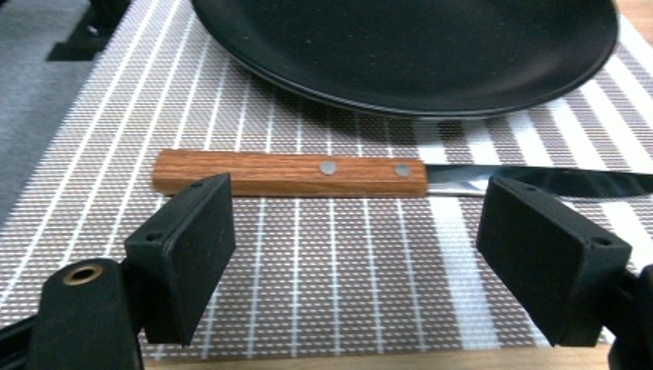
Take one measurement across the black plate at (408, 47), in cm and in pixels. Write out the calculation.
Actual span ≈ 15.0 cm
Opposite edges: (236, 59), (607, 59)
Span in the image = 607 - 236 = 371 px
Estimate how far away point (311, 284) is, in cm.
10.8
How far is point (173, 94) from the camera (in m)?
0.155
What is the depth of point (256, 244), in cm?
11.5
